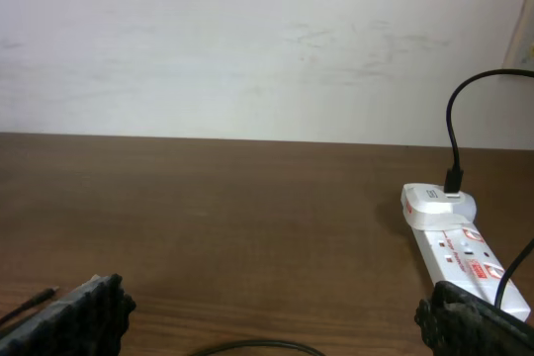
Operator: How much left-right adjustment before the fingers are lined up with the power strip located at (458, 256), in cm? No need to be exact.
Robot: 18 centimeters to the right, roughly.
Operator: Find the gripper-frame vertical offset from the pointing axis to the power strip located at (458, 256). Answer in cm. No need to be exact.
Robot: It's 13 centimeters down in the gripper's frame.
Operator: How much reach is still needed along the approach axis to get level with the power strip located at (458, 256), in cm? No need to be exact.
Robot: Something like 18 centimeters.
